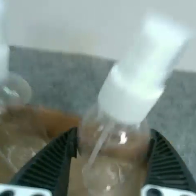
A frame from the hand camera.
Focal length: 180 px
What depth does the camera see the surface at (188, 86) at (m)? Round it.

Looks like 0.25 m.

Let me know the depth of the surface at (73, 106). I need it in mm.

About 216 mm.

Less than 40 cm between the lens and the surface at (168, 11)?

yes

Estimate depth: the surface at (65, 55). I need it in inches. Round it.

11 in.

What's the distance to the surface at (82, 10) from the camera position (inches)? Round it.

The camera is 9 in from the surface at (82, 10).

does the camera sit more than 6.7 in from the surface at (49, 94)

yes

